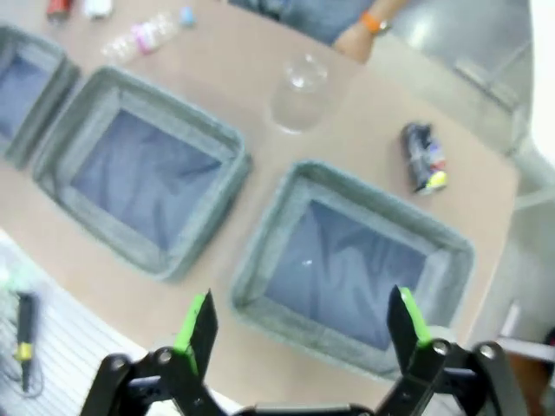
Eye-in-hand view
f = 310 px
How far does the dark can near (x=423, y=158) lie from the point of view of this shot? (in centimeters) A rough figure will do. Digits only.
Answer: 44
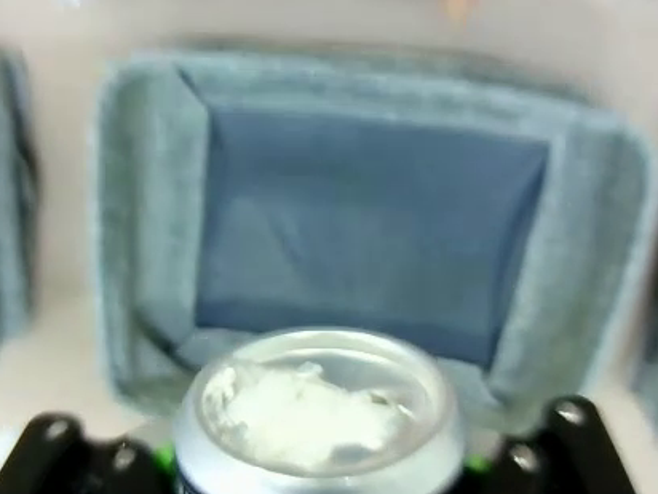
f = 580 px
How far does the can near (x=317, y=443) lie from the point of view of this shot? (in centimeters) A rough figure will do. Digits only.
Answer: 10
